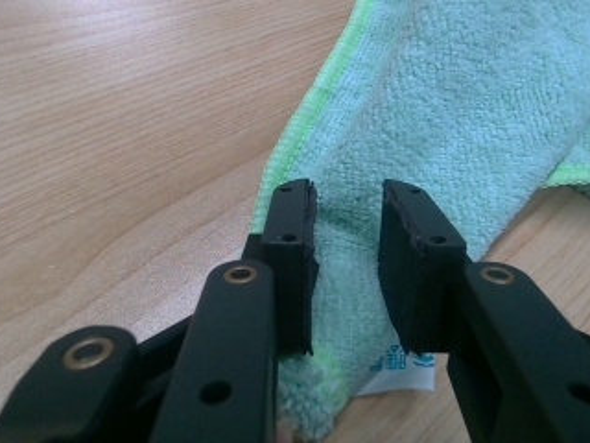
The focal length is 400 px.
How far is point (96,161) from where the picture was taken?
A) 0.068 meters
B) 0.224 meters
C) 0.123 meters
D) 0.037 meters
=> C
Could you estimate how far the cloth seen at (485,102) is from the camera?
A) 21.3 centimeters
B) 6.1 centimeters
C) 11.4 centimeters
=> C
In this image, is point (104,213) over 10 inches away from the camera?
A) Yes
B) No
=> B
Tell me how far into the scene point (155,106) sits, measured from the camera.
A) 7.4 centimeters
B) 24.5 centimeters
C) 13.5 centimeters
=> C
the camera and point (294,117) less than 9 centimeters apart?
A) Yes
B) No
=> B
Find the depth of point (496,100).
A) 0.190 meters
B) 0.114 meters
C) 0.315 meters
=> B
